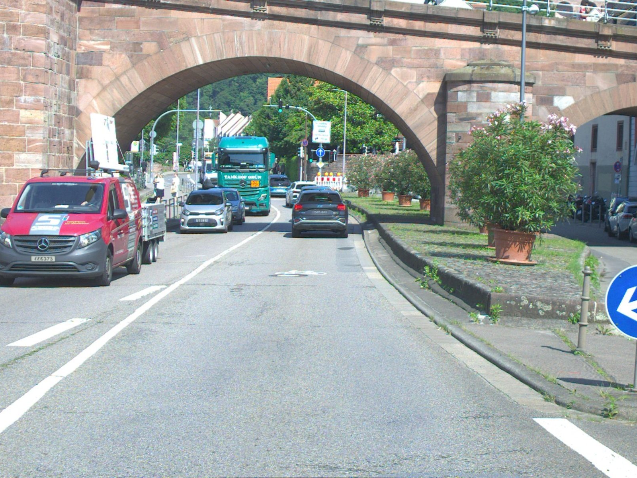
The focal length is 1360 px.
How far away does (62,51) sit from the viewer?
129ft

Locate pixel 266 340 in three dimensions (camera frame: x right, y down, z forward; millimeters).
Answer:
(-560, 1096, 14798)

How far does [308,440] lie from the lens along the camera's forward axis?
8.84 metres

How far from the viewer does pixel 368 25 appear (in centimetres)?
4271

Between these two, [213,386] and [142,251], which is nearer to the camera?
[213,386]

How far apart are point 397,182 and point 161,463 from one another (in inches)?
2683

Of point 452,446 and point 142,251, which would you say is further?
point 142,251

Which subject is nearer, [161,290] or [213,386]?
[213,386]

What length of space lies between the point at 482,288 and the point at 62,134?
2386 cm

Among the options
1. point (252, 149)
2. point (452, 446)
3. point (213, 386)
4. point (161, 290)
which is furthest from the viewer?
point (252, 149)

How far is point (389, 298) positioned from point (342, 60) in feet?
75.7

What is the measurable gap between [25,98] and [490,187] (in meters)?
18.0

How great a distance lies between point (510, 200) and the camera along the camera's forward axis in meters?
23.7

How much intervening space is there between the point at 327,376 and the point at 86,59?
32.2m

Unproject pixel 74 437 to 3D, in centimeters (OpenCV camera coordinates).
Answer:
(-157, 127, 873)

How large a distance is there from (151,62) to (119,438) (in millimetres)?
35107

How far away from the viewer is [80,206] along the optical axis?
2374cm

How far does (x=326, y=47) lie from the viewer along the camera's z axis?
141 feet

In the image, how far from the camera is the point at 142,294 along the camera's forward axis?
20.6m

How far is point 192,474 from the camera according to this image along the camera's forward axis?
7803 mm

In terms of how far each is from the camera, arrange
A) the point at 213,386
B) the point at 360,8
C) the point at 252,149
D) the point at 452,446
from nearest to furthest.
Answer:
the point at 452,446
the point at 213,386
the point at 360,8
the point at 252,149

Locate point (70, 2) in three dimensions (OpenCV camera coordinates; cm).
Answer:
(-736, -696, 4038)

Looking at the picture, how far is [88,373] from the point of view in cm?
1197
